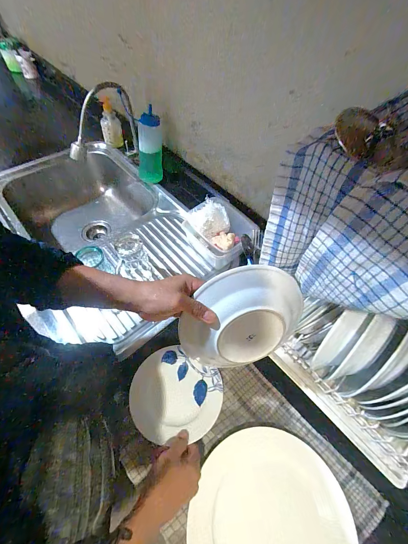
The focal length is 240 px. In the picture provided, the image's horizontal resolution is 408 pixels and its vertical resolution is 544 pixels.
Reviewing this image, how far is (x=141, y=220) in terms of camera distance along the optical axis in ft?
2.717

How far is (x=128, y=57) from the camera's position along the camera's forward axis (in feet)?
2.082

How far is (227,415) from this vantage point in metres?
0.496

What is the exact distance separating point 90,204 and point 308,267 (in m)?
1.098

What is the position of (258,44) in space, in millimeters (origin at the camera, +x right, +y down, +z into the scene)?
(91, -381, 403)

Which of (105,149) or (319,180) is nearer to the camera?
(319,180)

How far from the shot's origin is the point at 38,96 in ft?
4.692

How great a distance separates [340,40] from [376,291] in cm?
40.1

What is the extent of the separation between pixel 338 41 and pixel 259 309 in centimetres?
43.5

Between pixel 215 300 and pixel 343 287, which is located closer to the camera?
pixel 343 287

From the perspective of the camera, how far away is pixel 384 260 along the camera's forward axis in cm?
22.7

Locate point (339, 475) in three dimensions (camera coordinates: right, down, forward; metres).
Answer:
(0.256, 0.383, 0.453)

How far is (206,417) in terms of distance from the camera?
1.532 ft

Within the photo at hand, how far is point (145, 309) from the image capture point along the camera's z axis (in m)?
0.350

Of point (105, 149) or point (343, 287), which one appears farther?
point (105, 149)

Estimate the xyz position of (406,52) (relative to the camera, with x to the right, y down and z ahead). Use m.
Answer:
(0.355, -0.384, 0.420)

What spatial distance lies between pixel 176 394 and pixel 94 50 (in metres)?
1.035

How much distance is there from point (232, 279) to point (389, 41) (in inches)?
18.53

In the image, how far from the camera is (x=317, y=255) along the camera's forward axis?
0.963 feet

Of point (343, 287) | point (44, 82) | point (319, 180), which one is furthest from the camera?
point (44, 82)

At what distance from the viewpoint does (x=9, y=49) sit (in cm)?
132.3

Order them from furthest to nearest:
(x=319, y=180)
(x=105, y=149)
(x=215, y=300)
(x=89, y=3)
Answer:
(x=105, y=149) → (x=89, y=3) → (x=215, y=300) → (x=319, y=180)

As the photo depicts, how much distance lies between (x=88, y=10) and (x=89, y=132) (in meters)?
0.497
